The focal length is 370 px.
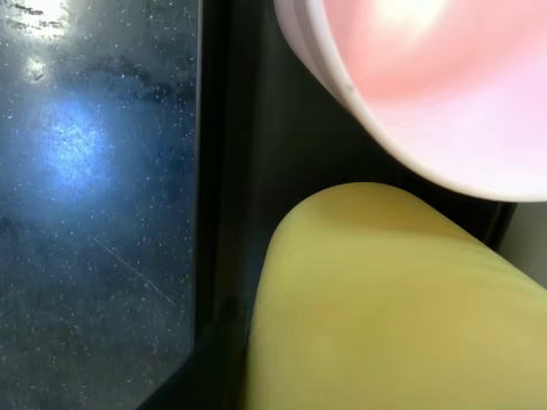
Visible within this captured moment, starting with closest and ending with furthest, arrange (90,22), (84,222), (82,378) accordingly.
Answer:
(90,22), (84,222), (82,378)

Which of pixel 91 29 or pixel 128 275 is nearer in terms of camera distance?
pixel 91 29

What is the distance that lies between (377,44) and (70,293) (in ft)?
0.493

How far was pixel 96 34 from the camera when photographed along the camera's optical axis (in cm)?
11.3

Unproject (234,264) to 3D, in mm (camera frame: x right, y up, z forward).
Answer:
(-17, -25, 154)

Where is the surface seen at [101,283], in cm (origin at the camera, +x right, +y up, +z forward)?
(-7.2, -3.3, 14.8)

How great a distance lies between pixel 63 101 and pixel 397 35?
11.2cm

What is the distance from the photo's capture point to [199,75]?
124 mm

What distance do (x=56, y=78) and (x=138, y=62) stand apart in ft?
0.092

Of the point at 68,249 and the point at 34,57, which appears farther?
the point at 68,249

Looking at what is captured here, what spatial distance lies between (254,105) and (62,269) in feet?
0.334

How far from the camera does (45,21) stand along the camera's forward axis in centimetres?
10.9

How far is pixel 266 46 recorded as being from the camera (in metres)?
0.124

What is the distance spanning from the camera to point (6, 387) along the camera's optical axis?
0.161 meters

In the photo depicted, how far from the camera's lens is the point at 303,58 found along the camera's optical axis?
123 millimetres

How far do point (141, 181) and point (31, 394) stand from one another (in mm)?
125

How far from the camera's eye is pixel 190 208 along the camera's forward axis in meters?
0.142

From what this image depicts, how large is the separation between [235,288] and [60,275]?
0.240ft

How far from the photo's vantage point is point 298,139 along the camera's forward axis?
13.9 cm

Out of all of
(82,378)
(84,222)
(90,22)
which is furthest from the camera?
(82,378)

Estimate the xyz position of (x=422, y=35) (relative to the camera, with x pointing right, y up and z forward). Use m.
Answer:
(0.046, 0.053, 0.121)

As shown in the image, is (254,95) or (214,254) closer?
(254,95)

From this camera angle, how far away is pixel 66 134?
0.123 meters
